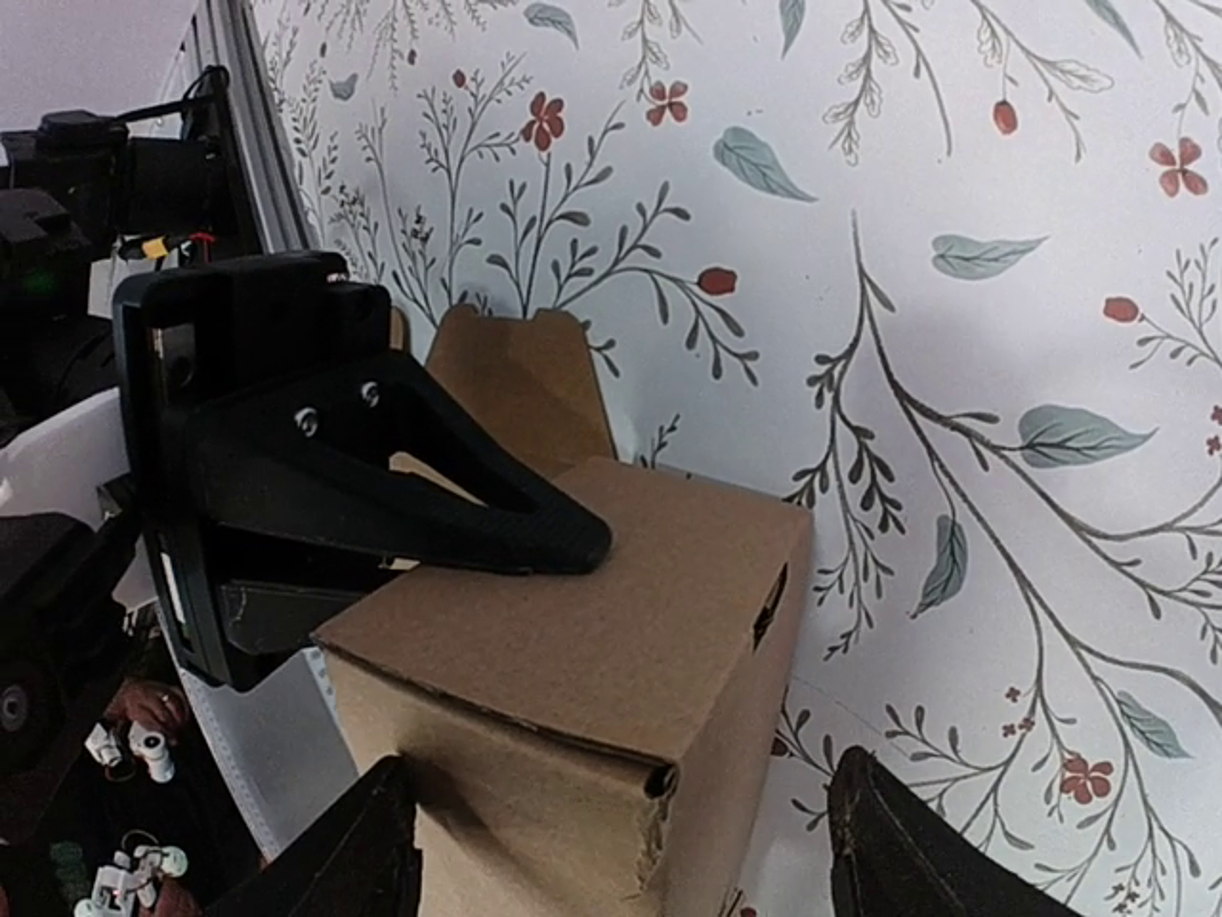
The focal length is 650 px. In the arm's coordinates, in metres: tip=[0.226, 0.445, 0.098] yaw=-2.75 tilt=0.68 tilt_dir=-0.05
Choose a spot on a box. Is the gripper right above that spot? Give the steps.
Box: pixel (583, 721)
Where the gripper would land: (622, 790)
Gap right in the picture ≈ 0.002 m
Gap up in the picture ≈ 0.020 m
Picture right, in the arm's axes = (cos(yaw), sin(yaw)) = (cos(-2.75), sin(-2.75)) = (-0.924, -0.382)
Picture up, in the arm's axes = (-sin(yaw), cos(yaw)) = (0.382, -0.924)
Move = gap right * picture right + gap up * picture up = 0.002 * (-0.924, -0.382) + 0.020 * (0.382, -0.924) = (0.006, -0.019) m
Goal = tip + move = (0.226, 0.445) + (0.006, -0.019) = (0.232, 0.426) m
Length of the move = sqrt(0.006^2 + (-0.019)^2) = 0.01992 m
Lined up (within 0.02 m)? 0.01992 < 0.02, so yes
